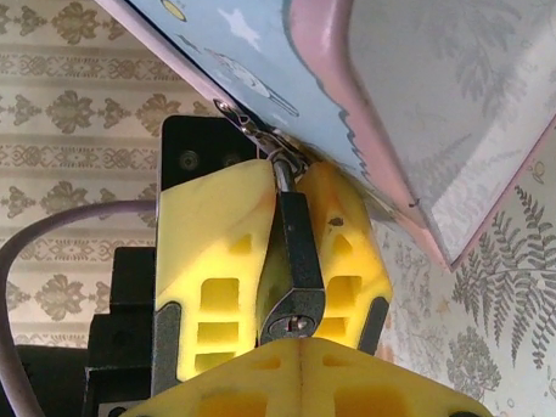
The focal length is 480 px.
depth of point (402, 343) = 45.0 cm.
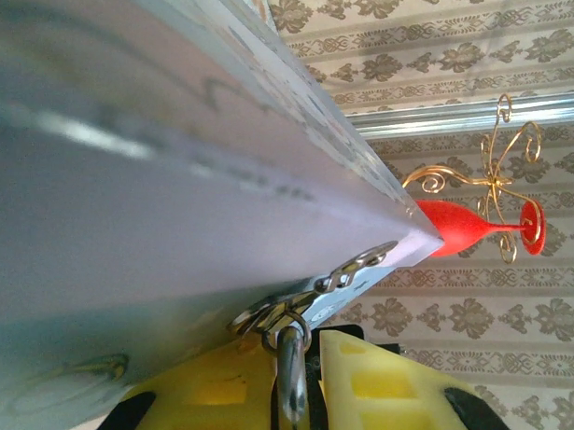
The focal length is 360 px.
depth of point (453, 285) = 64.1 cm.
